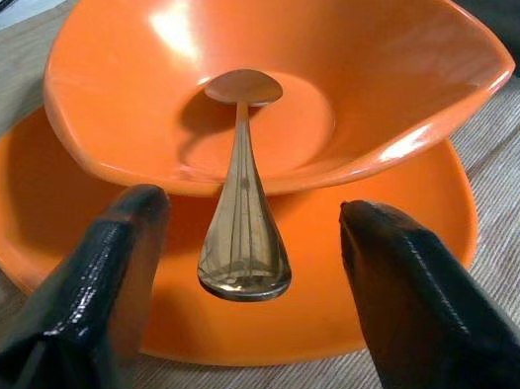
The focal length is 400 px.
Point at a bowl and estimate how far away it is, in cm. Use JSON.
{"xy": [144, 44], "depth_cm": 23.6}
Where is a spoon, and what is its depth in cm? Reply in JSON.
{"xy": [243, 265], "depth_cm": 9.3}
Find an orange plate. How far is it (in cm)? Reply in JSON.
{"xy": [206, 331], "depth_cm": 14.3}
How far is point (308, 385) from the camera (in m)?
0.135
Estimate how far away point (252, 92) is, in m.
0.215
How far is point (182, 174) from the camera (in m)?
0.189
